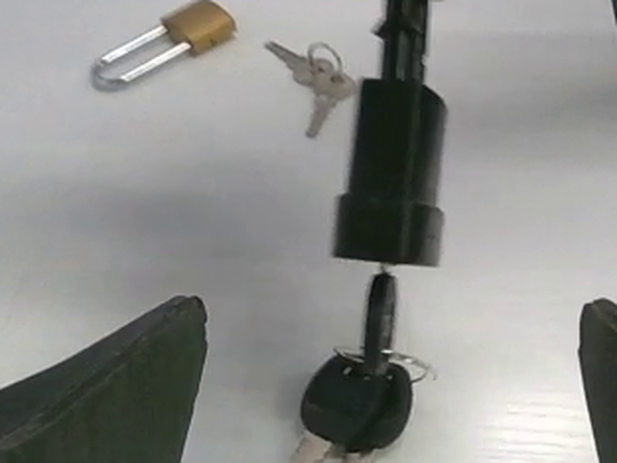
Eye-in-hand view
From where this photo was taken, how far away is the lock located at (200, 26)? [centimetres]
Depth: 39.1 cm.
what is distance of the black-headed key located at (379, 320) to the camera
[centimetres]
20.7 cm.
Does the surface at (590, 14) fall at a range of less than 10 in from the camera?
no
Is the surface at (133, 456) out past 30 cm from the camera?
no
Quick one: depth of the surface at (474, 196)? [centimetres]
I'd estimate 30.9 cm.
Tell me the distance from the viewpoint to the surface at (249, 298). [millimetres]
About 287 mm.
